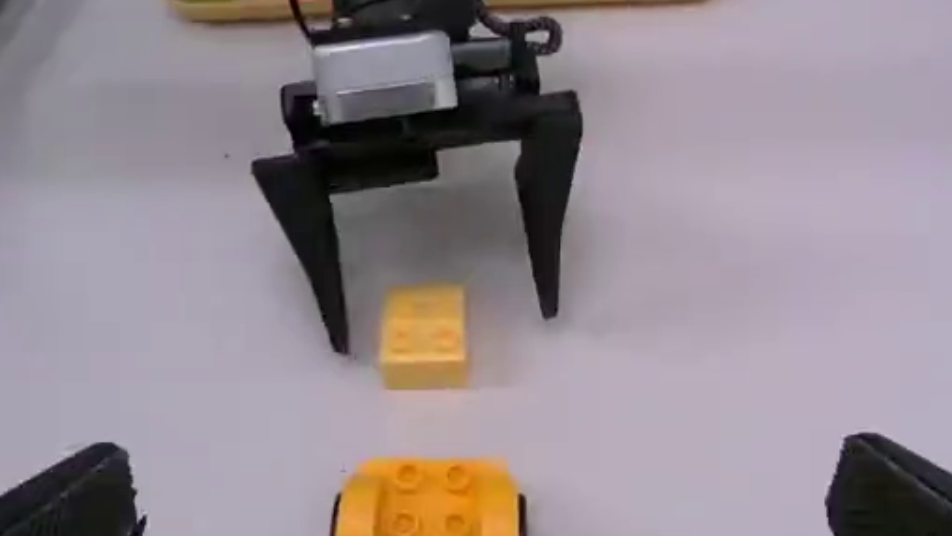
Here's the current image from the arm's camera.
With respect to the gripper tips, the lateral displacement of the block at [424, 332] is 2.4 centimetres to the left.
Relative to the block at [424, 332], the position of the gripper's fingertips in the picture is lower.
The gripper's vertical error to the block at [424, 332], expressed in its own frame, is 9.2 centimetres down.
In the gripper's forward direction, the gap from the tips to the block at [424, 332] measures 16.3 centimetres.
